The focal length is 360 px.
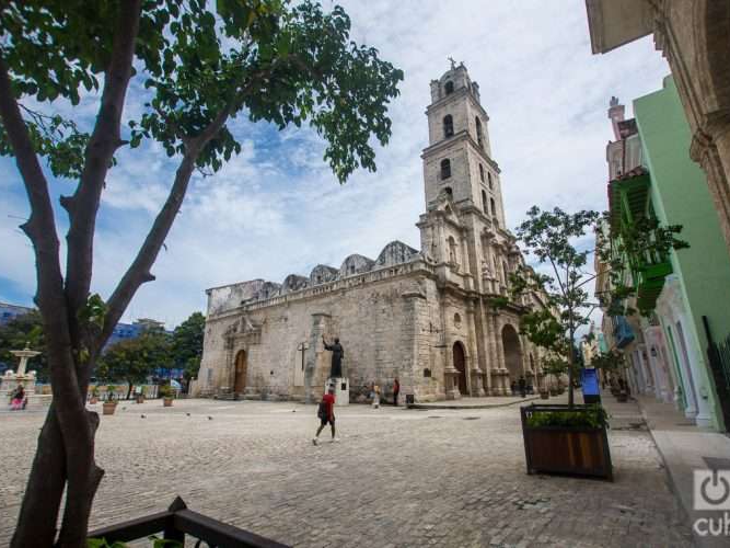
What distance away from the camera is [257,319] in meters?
27.2

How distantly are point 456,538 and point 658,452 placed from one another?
5129mm

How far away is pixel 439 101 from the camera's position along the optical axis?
2847cm

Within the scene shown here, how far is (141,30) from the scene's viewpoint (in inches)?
109

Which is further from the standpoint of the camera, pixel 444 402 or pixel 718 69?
pixel 444 402

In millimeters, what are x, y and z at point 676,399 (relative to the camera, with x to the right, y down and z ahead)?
(9855, 3955, 11451)

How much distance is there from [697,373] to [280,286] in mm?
25034

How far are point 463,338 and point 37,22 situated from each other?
21658mm

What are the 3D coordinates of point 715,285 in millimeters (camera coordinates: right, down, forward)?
(6984, 227, 7225)

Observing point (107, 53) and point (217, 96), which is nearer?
point (107, 53)

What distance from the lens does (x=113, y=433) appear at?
985 cm

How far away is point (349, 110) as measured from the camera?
416 cm

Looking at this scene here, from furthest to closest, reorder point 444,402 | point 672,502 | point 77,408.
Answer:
point 444,402
point 672,502
point 77,408

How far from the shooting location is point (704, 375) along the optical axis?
25.0 feet

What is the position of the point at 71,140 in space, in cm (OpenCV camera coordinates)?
(-286, -130, 355)

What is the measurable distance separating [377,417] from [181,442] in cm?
672

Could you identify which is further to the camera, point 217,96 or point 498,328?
point 498,328

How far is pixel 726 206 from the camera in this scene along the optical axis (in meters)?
4.04

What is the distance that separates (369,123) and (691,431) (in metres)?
8.89

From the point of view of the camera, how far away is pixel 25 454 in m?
7.06

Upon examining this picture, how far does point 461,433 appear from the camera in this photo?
8.62 m

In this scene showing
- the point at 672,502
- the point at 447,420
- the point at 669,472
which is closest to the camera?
the point at 672,502

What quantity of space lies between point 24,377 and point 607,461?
92.8ft
